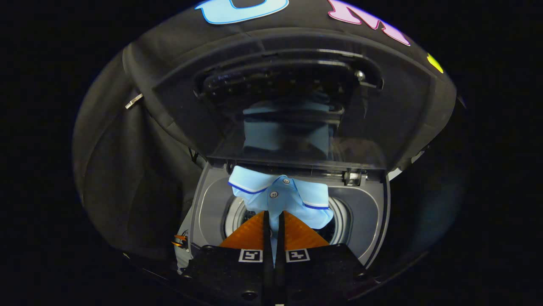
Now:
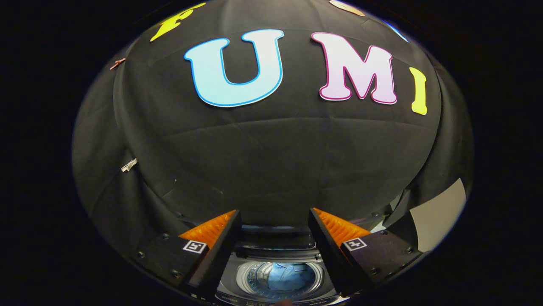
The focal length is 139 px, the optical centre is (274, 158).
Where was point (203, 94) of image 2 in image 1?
[210, 19]
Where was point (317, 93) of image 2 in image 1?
[326, 14]
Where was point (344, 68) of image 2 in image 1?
out of view
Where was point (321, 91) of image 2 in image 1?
[329, 13]
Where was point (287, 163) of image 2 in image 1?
hidden
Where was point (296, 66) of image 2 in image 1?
out of view
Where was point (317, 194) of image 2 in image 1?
hidden
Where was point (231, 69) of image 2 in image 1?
out of view
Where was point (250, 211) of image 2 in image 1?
hidden
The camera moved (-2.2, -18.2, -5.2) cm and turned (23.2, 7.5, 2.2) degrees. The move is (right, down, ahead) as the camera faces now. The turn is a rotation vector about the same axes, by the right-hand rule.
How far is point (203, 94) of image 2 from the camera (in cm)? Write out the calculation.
In image 1: (210, 19)
Lens distortion: too large to triangulate
Estimated depth ≈ 35.3 cm
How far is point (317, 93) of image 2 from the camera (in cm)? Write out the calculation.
In image 1: (326, 14)
Lens distortion: too large to triangulate
Estimated depth ≈ 37.0 cm
